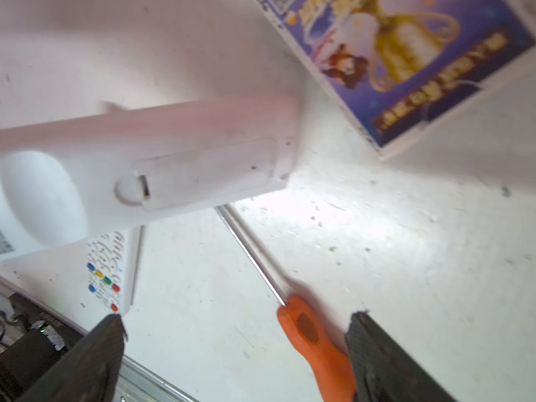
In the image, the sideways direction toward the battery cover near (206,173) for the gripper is left.
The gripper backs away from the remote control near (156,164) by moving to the right.
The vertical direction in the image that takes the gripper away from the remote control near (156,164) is down.
